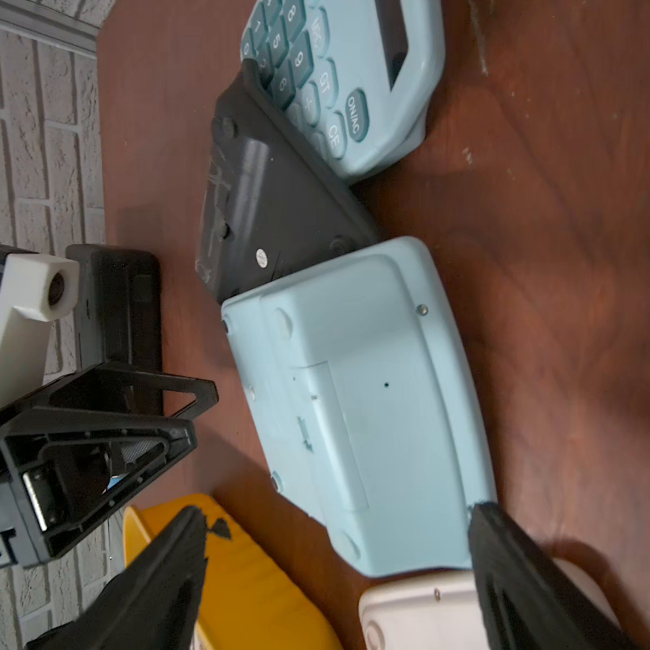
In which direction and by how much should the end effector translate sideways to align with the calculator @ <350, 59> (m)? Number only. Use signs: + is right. 0.002
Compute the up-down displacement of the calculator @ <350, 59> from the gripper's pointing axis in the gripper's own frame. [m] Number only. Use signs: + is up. 0.109
